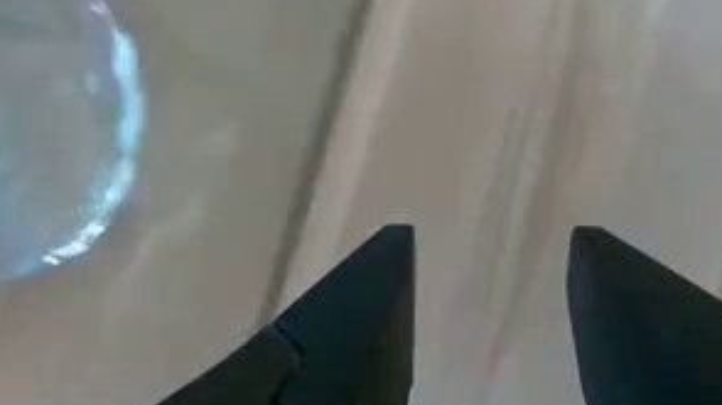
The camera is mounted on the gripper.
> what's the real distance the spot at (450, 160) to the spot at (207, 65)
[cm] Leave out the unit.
15.1
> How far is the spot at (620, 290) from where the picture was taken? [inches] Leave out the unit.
3.3
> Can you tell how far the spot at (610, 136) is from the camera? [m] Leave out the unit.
0.281
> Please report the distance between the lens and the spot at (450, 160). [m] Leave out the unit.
0.292
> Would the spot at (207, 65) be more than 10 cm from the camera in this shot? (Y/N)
Y.
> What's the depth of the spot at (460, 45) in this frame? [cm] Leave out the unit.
29.1
